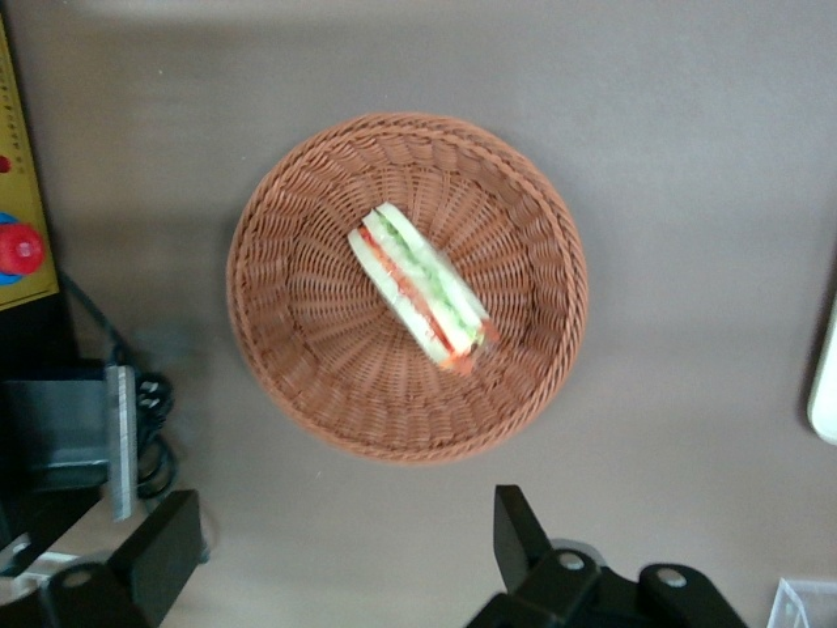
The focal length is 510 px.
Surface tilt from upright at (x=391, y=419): 36°
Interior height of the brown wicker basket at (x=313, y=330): 4.4 centimeters
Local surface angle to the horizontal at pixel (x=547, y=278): 66°
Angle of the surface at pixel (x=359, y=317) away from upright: 88°
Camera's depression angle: 73°
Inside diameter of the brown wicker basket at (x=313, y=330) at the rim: 27.4 centimeters
